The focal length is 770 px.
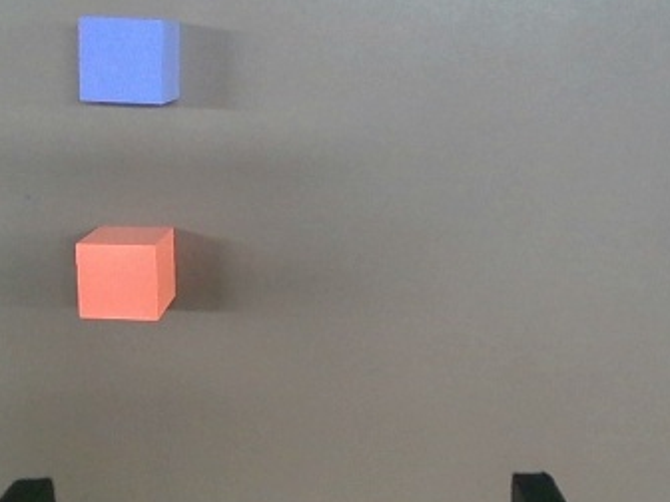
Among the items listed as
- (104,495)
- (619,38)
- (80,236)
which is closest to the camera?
(619,38)

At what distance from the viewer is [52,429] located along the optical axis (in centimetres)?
69.7

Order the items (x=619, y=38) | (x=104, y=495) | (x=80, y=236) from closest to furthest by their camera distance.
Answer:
(x=619, y=38) < (x=80, y=236) < (x=104, y=495)

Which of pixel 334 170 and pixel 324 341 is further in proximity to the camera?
pixel 324 341

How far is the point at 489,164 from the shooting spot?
0.619m

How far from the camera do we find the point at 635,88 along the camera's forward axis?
598 mm

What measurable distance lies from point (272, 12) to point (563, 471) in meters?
0.466

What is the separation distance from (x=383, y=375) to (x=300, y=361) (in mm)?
73

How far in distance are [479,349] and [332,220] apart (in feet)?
0.553

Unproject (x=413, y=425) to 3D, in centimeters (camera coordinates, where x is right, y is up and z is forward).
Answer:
(6.9, -15.2, 68.4)

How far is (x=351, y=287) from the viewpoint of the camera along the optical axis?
65.1 centimetres

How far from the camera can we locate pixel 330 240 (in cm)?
64.0

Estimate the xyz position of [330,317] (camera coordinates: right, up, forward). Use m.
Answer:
(-0.004, -0.056, 0.659)

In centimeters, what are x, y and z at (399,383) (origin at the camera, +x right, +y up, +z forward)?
(5.6, -11.4, 67.3)

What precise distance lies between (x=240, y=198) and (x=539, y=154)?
244 mm

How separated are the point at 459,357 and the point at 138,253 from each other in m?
0.281

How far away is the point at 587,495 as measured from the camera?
697 millimetres

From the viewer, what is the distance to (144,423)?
692 millimetres

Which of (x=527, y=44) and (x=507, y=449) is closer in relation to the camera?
(x=527, y=44)

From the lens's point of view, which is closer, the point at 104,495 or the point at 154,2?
the point at 154,2

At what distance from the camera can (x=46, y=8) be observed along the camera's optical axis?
0.596 metres

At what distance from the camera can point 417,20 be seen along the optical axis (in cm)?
58.9

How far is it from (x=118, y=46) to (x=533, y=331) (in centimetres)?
40.3
